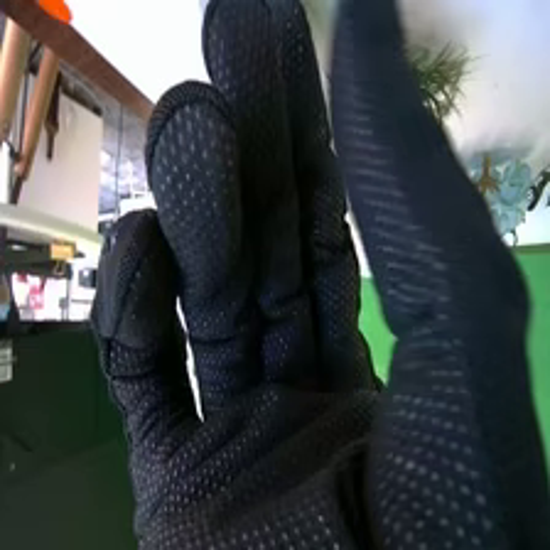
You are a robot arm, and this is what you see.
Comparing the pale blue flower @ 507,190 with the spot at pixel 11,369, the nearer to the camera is the pale blue flower @ 507,190.
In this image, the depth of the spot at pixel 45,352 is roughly 0.514 m.
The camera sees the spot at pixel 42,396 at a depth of 0.506 m.
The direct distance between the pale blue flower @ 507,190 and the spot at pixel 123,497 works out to 0.784 m.
